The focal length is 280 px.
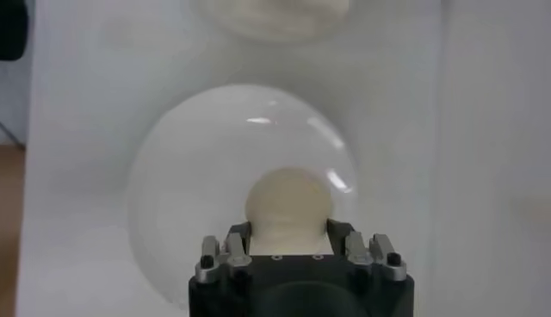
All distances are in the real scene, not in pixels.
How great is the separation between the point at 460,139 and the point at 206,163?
1.297ft

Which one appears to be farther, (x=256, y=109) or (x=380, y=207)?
(x=380, y=207)

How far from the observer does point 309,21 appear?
1.364 feet

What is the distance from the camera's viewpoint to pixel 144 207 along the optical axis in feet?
1.124

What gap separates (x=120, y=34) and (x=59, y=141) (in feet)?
0.486

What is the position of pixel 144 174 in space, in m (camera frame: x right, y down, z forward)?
(-0.160, 0.013, 0.340)

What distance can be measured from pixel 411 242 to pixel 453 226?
0.222 feet

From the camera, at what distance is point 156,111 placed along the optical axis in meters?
0.360

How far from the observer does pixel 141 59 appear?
354 millimetres

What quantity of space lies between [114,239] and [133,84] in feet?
0.630

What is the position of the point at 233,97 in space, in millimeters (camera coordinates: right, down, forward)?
(-56, -84, 363)

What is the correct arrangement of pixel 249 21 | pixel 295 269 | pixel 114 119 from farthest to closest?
pixel 249 21, pixel 114 119, pixel 295 269

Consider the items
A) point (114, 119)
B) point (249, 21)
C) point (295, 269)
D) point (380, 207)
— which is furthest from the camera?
point (380, 207)

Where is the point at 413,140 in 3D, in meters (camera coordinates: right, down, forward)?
(0.224, -0.038, 0.466)

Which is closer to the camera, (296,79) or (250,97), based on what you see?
(250,97)

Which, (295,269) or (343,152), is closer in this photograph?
(295,269)

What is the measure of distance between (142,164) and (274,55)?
229mm

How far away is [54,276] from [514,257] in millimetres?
571

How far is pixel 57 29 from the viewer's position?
32.9 cm

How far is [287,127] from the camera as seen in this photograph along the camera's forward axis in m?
0.396

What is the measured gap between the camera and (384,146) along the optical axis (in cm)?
45.1

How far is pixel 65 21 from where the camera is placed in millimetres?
331

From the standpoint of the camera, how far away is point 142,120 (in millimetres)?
355
